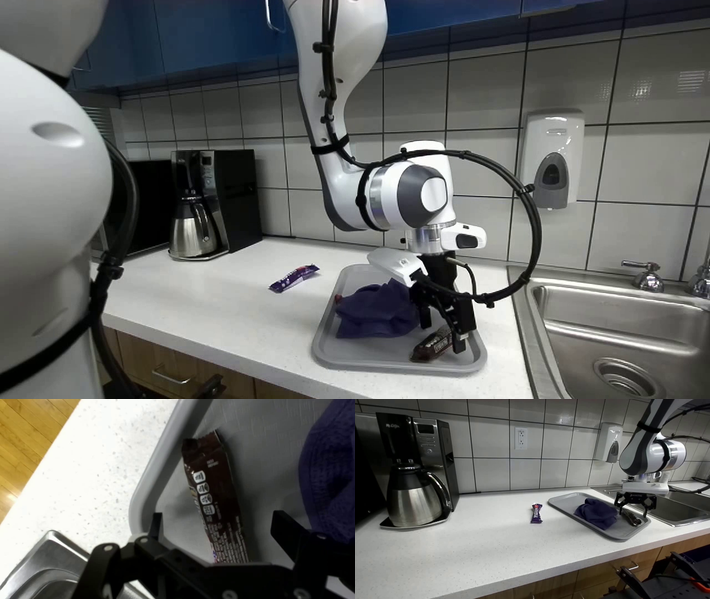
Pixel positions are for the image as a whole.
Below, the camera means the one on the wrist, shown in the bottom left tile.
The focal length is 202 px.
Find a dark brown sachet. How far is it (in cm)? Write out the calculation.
Position in the image: (216, 490)
Edges: (196, 504), (236, 495)
Size in pixels = sqrt((236 - 196)^2 + (504 - 495)^2) = 41 px
Physical size ≈ 3.0 cm
Distance = focal length * physical size / size in pixels = 202 * 3.0 / 41 = 14.8 cm
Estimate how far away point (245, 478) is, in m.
0.165
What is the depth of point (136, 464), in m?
0.174
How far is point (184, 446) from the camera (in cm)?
13.9
